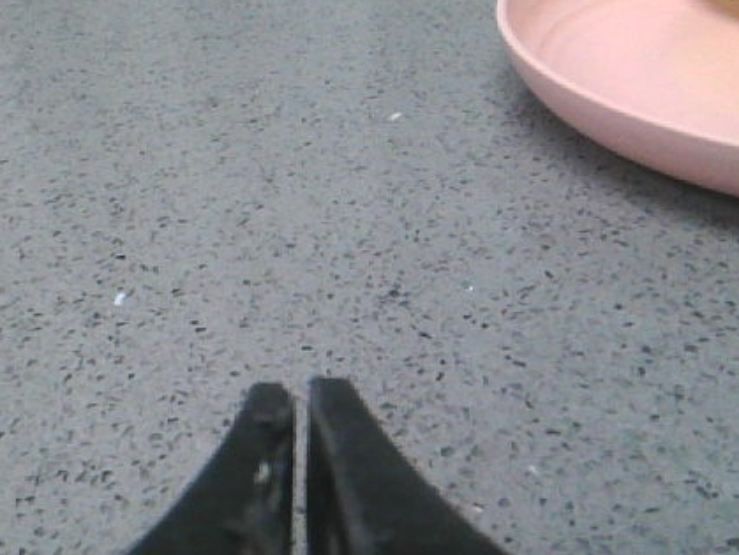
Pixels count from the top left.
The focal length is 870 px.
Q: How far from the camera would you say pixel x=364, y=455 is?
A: 3.6 in.
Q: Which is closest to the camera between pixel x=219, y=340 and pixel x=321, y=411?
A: Pixel x=321, y=411.
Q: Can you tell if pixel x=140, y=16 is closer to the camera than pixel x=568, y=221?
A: No.
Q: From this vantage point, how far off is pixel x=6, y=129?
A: 11.5 in.
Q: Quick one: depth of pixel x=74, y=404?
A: 7.3 in.
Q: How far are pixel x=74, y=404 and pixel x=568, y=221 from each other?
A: 5.4 in.
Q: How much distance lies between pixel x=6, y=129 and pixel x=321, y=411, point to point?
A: 9.3 in.
